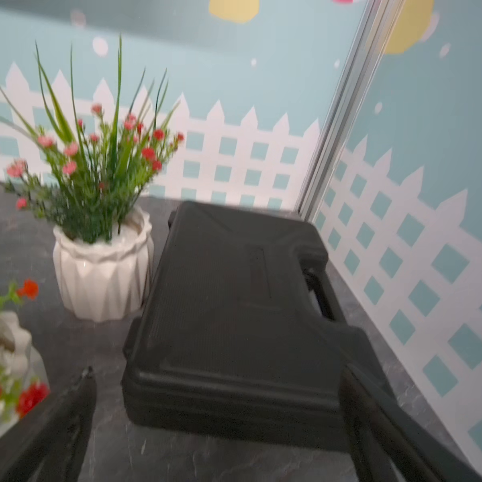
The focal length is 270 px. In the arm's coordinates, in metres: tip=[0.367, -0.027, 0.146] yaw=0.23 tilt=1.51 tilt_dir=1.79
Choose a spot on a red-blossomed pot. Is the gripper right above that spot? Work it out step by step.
Red-blossomed pot: at (102, 272)
Spot straight below the gripper: (196, 477)
Error right in the picture ≈ -0.091 m
Error up in the picture ≈ 0.126 m
Picture right, in the arm's axes = (cos(yaw), sin(yaw)) = (cos(0.23), sin(0.23)) = (0.974, 0.228)
Picture up, in the arm's axes = (-sin(yaw), cos(yaw)) = (-0.228, 0.974)
Move = error right * picture right + error up * picture up = -0.091 * (0.974, 0.228) + 0.126 * (-0.228, 0.974) = (-0.117, 0.102) m
New position = tip + move = (0.367, -0.027) + (-0.117, 0.102) = (0.250, 0.075) m
Length of the move = sqrt((-0.117)^2 + 0.102^2) = 0.155 m
Lined up (within 0.02 m)? 0.155 >= 0.02, so no
